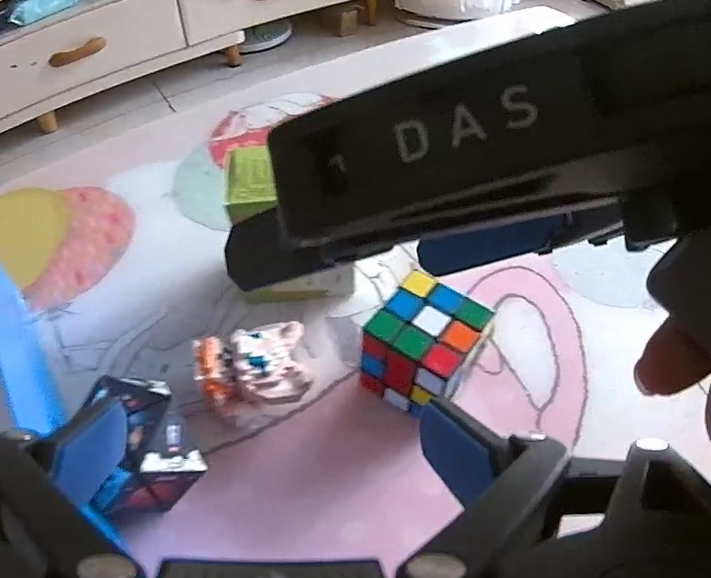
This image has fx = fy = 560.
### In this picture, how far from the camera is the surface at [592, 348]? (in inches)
13.4 inches

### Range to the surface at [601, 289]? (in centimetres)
36.9 centimetres

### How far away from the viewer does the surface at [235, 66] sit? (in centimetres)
145.0 centimetres

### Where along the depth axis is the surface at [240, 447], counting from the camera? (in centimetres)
29.5 centimetres

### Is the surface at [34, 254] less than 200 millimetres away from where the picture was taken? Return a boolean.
False

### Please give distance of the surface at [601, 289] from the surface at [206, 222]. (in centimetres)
29.2 centimetres

